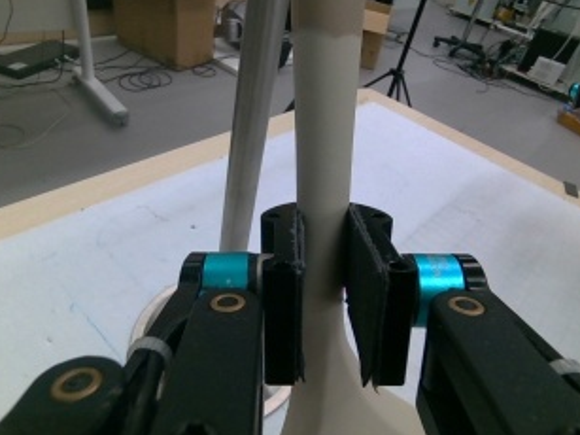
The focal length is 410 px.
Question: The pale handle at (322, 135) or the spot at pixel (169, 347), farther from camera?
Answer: pale handle at (322, 135)

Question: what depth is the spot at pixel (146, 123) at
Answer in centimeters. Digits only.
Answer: 182.1

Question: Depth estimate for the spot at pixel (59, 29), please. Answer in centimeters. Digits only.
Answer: 175.5

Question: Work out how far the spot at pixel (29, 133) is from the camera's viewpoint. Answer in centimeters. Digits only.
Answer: 160.7

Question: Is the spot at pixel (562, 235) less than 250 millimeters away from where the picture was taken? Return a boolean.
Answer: False

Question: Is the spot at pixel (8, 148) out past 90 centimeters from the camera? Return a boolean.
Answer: True

